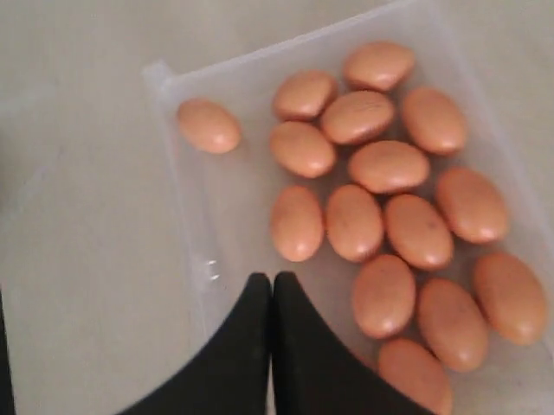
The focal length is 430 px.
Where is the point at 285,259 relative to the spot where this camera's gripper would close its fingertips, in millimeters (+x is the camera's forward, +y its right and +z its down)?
(230, 8, 26)

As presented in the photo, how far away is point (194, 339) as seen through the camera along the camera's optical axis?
0.35 metres

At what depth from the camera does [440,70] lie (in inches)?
14.52

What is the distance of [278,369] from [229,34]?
376mm

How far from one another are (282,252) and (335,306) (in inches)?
2.53

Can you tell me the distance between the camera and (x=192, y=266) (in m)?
0.36

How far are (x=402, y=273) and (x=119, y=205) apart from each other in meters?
0.25

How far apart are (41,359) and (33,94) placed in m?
0.26

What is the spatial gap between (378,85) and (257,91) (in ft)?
0.38

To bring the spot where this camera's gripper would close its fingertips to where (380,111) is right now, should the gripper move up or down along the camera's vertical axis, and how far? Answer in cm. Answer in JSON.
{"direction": "up", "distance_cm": 9.1}

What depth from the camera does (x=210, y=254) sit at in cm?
36.3

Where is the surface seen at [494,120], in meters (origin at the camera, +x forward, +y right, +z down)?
(0.350, 0.178, -0.056)

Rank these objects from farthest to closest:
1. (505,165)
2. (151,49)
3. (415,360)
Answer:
1. (151,49)
2. (505,165)
3. (415,360)

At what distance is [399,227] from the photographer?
30.0 centimetres

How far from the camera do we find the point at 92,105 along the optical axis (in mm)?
425

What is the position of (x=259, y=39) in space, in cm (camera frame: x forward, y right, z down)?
(41.1, -1.6, -14.5)

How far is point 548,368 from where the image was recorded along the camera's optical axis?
298mm

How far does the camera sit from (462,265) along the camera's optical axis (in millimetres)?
316

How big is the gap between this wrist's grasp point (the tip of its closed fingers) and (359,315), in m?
0.19

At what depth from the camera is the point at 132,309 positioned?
14.38 inches

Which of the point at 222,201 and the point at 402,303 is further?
the point at 222,201

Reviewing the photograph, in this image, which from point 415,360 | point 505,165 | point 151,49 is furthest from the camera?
point 151,49

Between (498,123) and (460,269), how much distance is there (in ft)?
0.41

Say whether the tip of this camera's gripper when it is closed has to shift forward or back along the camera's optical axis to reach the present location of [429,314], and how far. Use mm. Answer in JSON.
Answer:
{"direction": "forward", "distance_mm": 162}

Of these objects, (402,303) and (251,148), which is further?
(251,148)

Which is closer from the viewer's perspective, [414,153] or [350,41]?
[414,153]

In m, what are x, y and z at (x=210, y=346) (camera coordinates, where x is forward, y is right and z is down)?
(0.081, -0.012, 0.029)
